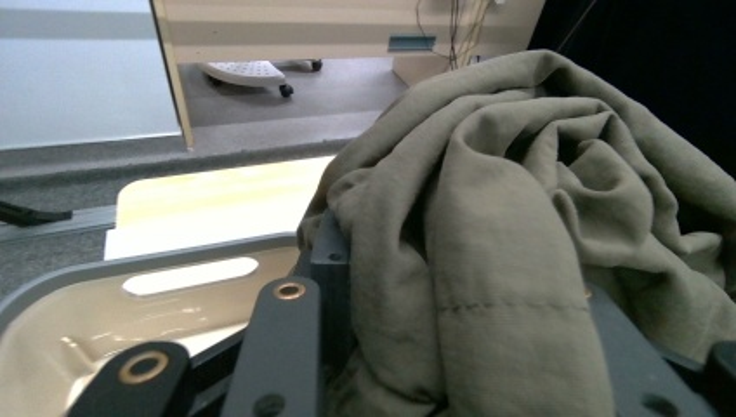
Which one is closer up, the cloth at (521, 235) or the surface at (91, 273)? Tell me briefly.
That's the cloth at (521, 235).
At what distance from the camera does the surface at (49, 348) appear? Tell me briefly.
225 millimetres.
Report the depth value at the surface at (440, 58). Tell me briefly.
The camera is 1689 millimetres from the surface at (440, 58).
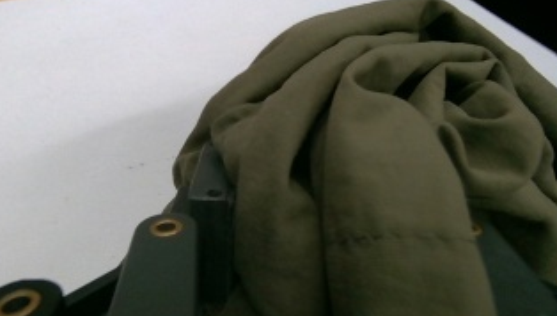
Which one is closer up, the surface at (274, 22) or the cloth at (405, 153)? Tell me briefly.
That's the cloth at (405, 153).
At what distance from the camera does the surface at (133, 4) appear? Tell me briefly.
289 millimetres.
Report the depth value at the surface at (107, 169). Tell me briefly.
The camera is 199 millimetres from the surface at (107, 169).
